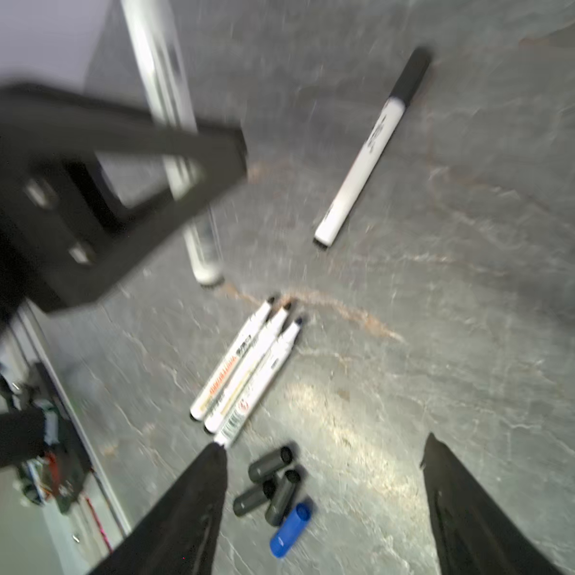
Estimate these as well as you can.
Given a maximum fingertip travel of 20 cm, is the pen at pixel x=253, y=324 out of reach of the gripper? Yes or no? Answer: No
Quick check: is the hand left or right of the blue cap at pixel x=295, y=523 in the frame? Answer: Right
The blue cap at pixel x=295, y=523 stays where it is. Does the pen at pixel x=253, y=324 need to move up or down in the image to get there? Answer: Down
